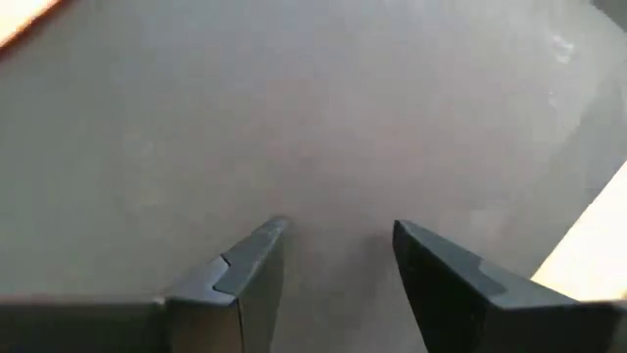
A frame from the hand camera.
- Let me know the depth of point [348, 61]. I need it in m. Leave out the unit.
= 0.12
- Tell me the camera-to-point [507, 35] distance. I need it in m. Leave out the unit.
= 0.13
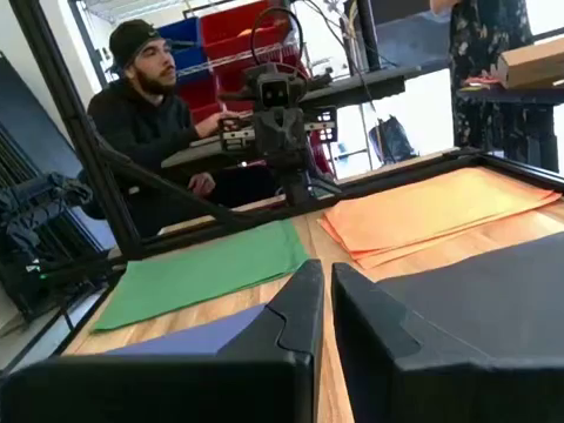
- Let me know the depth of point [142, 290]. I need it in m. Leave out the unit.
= 0.62
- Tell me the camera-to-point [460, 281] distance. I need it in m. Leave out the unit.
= 0.40
